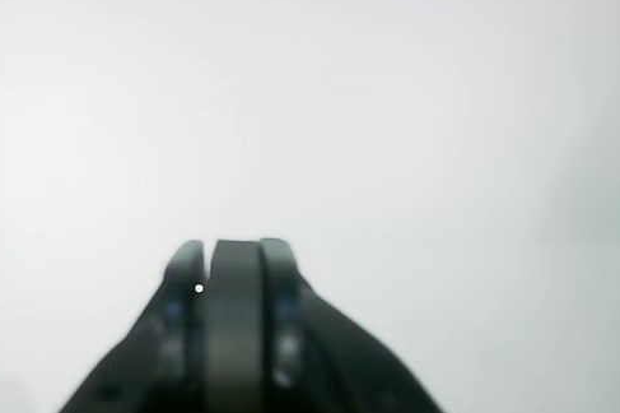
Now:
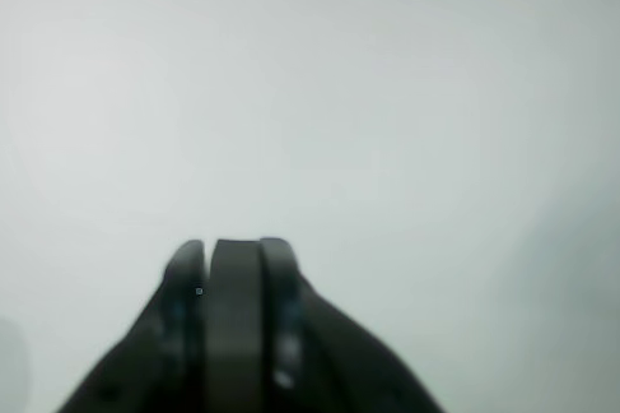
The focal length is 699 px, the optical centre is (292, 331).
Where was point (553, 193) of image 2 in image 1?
[424, 139]
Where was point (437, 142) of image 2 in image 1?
[294, 111]
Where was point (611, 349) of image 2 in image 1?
[518, 283]
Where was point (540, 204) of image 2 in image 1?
[413, 153]
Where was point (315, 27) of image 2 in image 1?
[146, 22]
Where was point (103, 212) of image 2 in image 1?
out of view
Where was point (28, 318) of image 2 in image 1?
out of view
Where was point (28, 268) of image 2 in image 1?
out of view
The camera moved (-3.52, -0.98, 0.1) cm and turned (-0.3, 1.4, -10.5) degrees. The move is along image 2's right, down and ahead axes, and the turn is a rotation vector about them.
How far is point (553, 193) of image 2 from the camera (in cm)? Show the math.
Same point in image 1: (424, 139)
Lens distortion: small
Without the rotation = (424, 139) rotated by (0.3, -1.4, 10.5) degrees = (440, 162)
Parallax in x = 440 - 553 = -113 px
Pixels from centre = 440 - 292 = 148 px
Depth = (focal length × move right - pixels from centre × move ahead) / parallax = (699 × (-3.52) - 148 × 0.1) / (-113) = (-2460.48 - 14.8) / (-113) = -2475.28 / (-113) = 21.9 cm
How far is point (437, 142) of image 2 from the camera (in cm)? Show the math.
Same point in image 1: (294, 111)
Lens distortion: small
Without the rotation = (294, 111) rotated by (0.3, -1.4, 10.5) degrees = (317, 110)
Parallax in x = 317 - 437 = -120 px
Pixels from centre = 317 - 292 = 25 px
Depth = (focal length × move right - pixels from centre × move ahead) / parallax = (699 × (-3.52) - 25 × 0.1) / (-120) = (-2460.48 - 2.5) / (-120) = -2462.98 / (-120) = 20.5 cm
